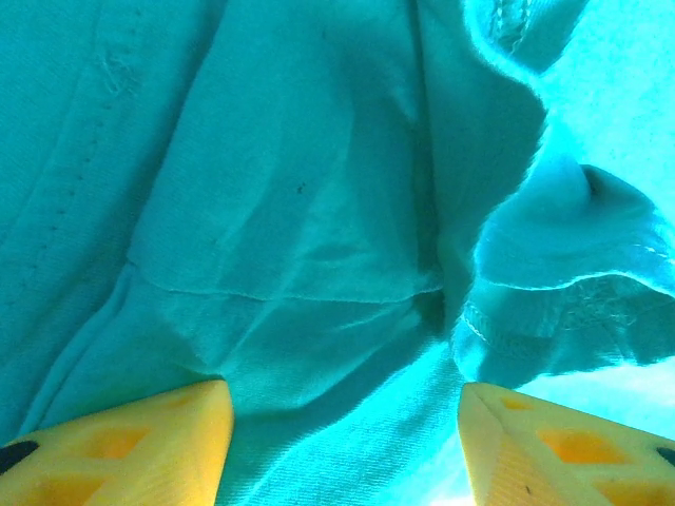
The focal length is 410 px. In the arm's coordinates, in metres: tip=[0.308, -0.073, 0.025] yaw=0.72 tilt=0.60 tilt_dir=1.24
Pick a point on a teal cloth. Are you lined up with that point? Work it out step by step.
Teal cloth: at (350, 210)
Going straight down, the gripper lands at: (334, 395)
Gap right in the picture ≈ 0.006 m
Gap up in the picture ≈ 0.043 m
Picture right, in the arm's axes = (cos(yaw), sin(yaw)) = (cos(0.72), sin(0.72)) = (0.752, 0.659)
Picture up, in the arm's axes = (-sin(yaw), cos(yaw)) = (-0.659, 0.752)
Move = gap right * picture right + gap up * picture up = 0.006 * (0.752, 0.659) + 0.043 * (-0.659, 0.752) = (-0.024, 0.036) m
Goal = tip + move = (0.308, -0.073) + (-0.024, 0.036) = (0.284, -0.037) m
Length of the move = sqrt((-0.024)^2 + 0.036^2) = 0.043 m
Lined up (within 0.02 m)? 0.043 >= 0.02, so no
